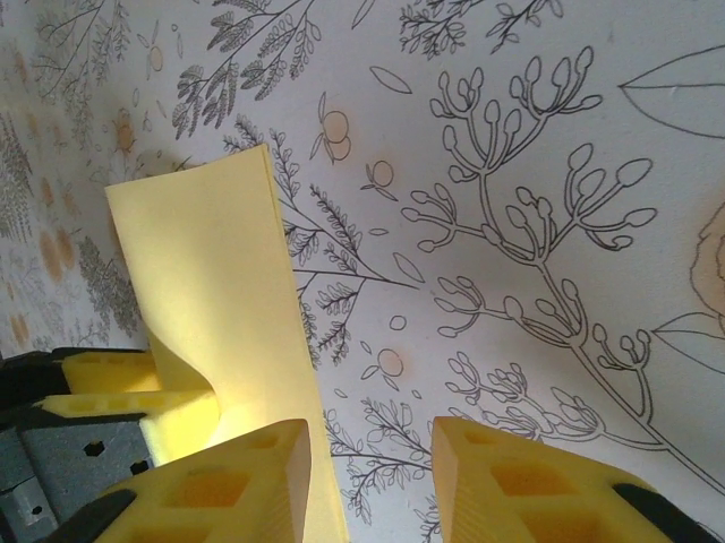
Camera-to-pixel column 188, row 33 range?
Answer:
~15.6 cm.
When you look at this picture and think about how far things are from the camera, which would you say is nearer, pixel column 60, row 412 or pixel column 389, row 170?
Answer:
Pixel column 389, row 170.
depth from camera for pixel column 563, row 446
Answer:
~10.3 cm.
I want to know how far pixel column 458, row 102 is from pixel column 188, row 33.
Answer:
~11.2 cm.
